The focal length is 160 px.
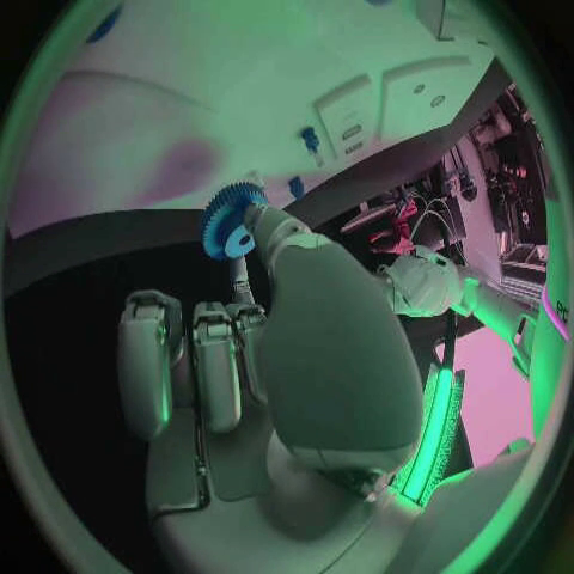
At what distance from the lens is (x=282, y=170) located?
0.189m

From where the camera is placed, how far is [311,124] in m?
0.125

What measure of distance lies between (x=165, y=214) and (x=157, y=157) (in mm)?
93

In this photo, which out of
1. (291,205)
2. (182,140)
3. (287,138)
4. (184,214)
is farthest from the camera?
(291,205)

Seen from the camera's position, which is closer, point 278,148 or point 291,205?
point 278,148

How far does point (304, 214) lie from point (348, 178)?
6.36 inches

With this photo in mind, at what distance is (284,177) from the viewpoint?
8.15 inches

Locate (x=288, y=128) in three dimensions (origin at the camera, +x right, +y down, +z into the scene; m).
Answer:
(0.006, -0.118, 0.122)

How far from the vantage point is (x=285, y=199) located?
28.1 cm

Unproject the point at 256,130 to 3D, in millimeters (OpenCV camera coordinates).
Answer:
(-22, -107, 112)

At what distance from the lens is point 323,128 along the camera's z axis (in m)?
0.133

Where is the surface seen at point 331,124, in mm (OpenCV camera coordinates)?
(48, -125, 121)

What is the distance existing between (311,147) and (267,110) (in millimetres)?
57

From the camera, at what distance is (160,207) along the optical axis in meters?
0.136

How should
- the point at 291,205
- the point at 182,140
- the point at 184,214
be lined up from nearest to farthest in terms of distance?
the point at 182,140, the point at 184,214, the point at 291,205

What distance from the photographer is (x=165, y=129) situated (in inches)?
2.75

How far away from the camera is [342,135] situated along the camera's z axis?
14.0 cm

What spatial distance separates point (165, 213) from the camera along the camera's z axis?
15.9cm

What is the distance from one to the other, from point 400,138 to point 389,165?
0.124m

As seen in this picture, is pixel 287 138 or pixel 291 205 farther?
pixel 291 205

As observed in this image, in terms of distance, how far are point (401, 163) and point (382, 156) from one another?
0.375 feet

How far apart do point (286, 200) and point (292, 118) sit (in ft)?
0.576

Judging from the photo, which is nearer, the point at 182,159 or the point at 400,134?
the point at 182,159
